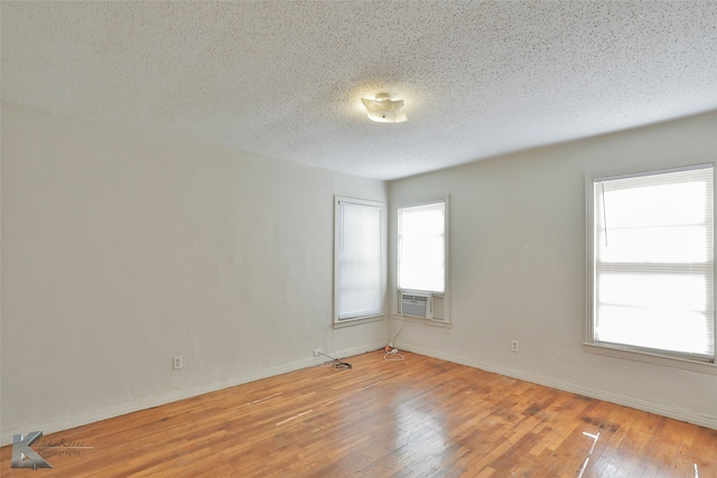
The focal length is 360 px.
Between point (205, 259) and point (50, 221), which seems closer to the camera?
point (50, 221)

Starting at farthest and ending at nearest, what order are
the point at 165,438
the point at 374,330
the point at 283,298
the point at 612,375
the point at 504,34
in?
the point at 374,330, the point at 283,298, the point at 612,375, the point at 165,438, the point at 504,34

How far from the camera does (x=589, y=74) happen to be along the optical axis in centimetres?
224

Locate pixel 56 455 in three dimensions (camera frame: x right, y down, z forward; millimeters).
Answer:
(-2027, 1451, 2428)

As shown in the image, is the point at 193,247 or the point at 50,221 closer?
the point at 50,221

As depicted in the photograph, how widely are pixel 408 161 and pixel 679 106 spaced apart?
242 centimetres

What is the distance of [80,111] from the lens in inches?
111

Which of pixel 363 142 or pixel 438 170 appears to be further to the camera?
pixel 438 170

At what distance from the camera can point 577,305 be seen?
355cm

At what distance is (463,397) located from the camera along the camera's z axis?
342cm

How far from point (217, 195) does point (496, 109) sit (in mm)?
2732

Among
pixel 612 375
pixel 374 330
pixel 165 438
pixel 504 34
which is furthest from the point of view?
pixel 374 330

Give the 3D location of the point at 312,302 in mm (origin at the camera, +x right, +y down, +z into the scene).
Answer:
(-577, 793, 4492)

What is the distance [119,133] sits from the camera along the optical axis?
311cm

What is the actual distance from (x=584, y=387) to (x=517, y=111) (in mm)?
2686

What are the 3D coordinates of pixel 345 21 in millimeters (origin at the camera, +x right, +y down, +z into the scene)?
(-62, -1046, 1741)

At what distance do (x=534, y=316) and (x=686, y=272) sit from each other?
1.32 meters

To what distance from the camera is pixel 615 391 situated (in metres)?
3.29

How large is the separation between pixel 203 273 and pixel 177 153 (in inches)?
46.4

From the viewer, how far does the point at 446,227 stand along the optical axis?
15.4 ft

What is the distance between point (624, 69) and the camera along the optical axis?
7.15 ft

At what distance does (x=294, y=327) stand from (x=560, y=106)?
345 centimetres

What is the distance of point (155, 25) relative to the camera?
5.78 ft
